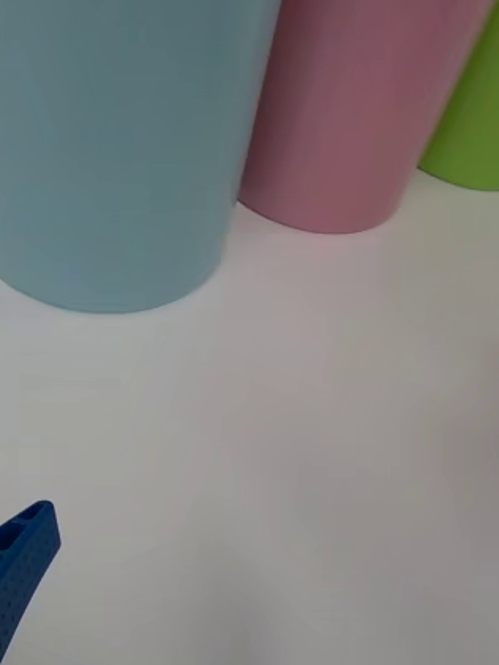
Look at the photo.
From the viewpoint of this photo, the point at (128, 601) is 23.7 cm away.
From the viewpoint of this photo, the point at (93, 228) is 28.6 cm away.
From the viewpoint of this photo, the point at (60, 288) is 31.3 cm away.
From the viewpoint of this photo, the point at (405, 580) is 26.3 cm away.
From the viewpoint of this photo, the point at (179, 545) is 25.4 cm away.
